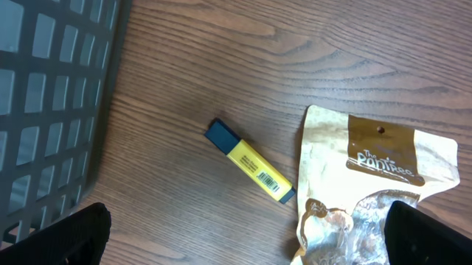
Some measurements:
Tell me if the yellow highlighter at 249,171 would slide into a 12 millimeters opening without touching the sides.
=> no
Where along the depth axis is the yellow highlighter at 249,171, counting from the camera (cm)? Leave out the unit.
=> 25.6
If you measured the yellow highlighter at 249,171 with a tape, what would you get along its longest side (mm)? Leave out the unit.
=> 118
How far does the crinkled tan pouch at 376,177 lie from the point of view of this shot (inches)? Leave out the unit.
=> 8.8
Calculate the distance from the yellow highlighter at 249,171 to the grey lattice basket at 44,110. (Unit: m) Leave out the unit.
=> 0.182
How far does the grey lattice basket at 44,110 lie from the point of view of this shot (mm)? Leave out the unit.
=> 163
